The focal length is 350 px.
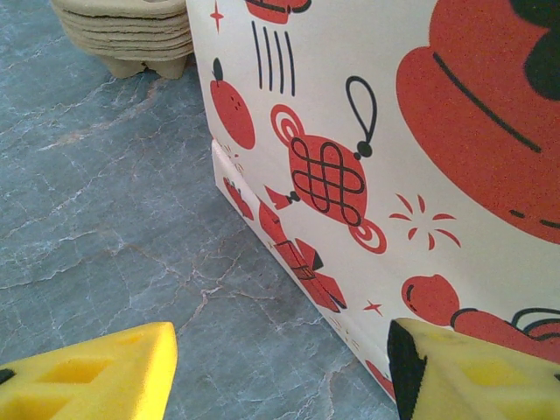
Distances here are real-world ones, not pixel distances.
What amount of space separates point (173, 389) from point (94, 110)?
220mm

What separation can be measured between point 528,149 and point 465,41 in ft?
0.085

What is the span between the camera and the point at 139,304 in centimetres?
21.7

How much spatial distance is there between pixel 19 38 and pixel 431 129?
1.206ft

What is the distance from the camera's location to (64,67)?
0.294 m

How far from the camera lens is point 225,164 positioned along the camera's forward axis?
21.5cm

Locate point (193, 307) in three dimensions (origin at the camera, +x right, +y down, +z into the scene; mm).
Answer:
(-53, 62, 220)

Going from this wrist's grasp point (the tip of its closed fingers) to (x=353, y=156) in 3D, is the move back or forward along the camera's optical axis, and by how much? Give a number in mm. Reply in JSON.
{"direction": "forward", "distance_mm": 21}

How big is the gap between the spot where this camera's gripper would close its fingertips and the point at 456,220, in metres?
0.058

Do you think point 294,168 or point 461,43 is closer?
point 461,43

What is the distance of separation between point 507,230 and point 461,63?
4.2 cm

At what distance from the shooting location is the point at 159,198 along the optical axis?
251 mm

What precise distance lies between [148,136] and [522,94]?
0.258 metres

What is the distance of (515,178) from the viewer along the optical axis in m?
0.076

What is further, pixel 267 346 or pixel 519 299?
pixel 267 346

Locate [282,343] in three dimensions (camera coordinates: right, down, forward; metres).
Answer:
(0.004, 0.084, 0.217)

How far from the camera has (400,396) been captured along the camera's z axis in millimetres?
85

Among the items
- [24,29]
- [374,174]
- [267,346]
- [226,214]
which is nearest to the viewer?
[374,174]

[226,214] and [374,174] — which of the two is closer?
[374,174]

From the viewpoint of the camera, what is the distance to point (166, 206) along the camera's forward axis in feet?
0.816

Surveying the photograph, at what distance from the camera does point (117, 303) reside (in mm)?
216

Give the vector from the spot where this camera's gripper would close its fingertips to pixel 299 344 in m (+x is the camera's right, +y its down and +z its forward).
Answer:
(0.014, 0.050, 0.125)

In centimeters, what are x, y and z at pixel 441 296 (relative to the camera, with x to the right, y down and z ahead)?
(5.6, 2.9, 11.6)

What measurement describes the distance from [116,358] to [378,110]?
0.292 feet

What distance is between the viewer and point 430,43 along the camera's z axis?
0.076m

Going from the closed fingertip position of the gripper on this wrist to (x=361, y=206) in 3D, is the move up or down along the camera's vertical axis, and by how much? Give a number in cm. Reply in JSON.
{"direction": "up", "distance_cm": 3.6}

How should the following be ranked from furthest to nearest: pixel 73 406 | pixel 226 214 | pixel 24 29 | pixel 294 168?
pixel 24 29 > pixel 226 214 > pixel 294 168 > pixel 73 406
